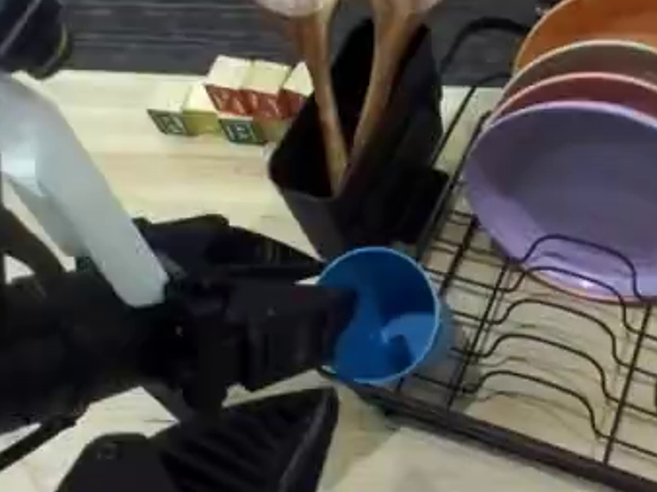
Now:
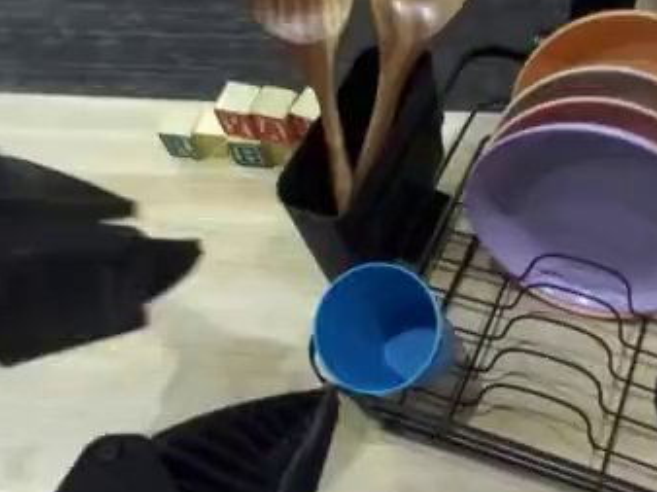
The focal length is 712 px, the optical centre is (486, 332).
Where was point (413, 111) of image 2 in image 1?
[410, 87]
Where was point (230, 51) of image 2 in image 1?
[223, 22]
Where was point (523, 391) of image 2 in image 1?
[524, 378]
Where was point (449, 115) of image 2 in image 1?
[448, 91]
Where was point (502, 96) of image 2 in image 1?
[503, 71]
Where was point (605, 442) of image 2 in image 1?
[608, 429]
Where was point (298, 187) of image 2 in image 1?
[291, 167]
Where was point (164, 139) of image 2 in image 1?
[153, 115]
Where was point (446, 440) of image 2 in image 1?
[444, 427]
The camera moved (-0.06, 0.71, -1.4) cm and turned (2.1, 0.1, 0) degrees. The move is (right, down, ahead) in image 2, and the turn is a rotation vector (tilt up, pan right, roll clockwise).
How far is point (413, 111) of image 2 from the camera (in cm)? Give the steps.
In image 1: (410, 87)
Lens distortion: small
With the camera's turn undone = (410, 87) rotated by (-2.1, -0.1, 0) degrees = (410, 116)
Shift in y = 116 - 111 = 5 px, too small to triangulate
Depth ≈ 48.3 cm
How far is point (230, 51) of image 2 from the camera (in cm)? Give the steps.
In image 1: (223, 22)
Lens distortion: small
With the camera's turn undone = (223, 22) rotated by (-2.1, -0.1, 0) degrees = (226, 52)
Shift in x = 226 - 230 = -4 px, too small to triangulate
Depth ≈ 177.3 cm
